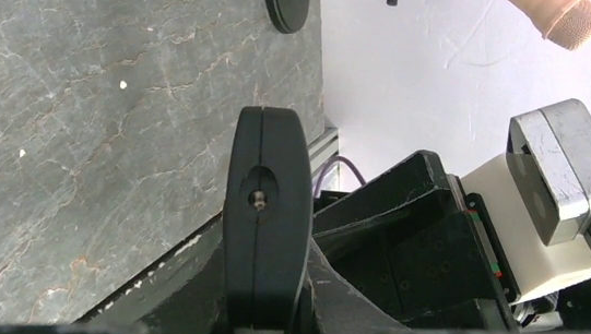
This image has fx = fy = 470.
Q1. Figure out whether the spot at pixel (93, 108) or the spot at pixel (280, 150) is nearer the camera.
A1. In this photo, of the spot at pixel (280, 150) and the spot at pixel (93, 108), the one closer to the camera is the spot at pixel (280, 150).

Q2. I want to know how far the spot at pixel (513, 166) is from the camera.
A2. From where the picture was taken, the spot at pixel (513, 166) is about 19.5 cm away.

Q3. Quick one: depth of the spot at pixel (42, 308)?
A3. Measured from the camera, the spot at pixel (42, 308) is 29.0 cm away.

Q4. What's the camera's distance to the spot at pixel (185, 139)?
A4. The z-distance from the camera to the spot at pixel (185, 139) is 42.4 cm.

Q5. What depth does the camera see the spot at pixel (344, 301) at?
A5. Relative to the camera, the spot at pixel (344, 301) sits at a depth of 8.7 cm.

Q6. From this vantage point, how far off is the spot at pixel (374, 239)?
A6. The range from the camera to the spot at pixel (374, 239) is 22.7 cm.

Q7. Could you work out the distance between the spot at pixel (513, 166) and the spot at pixel (93, 108)?
A7. In the real scene, the spot at pixel (513, 166) and the spot at pixel (93, 108) are separated by 26.4 cm, point to point.

Q8. Between the spot at pixel (344, 301) and the spot at pixel (280, 150), what's the distance?
A8. Measured point to point, the spot at pixel (344, 301) and the spot at pixel (280, 150) are 3.1 cm apart.

